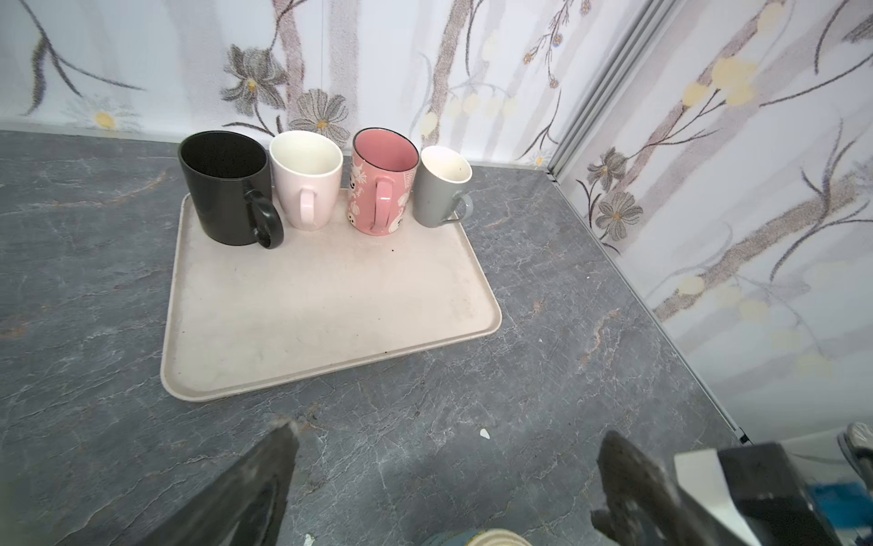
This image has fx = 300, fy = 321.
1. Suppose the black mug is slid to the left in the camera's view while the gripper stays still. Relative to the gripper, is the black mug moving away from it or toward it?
Away from it.
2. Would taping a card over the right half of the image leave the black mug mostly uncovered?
Yes.
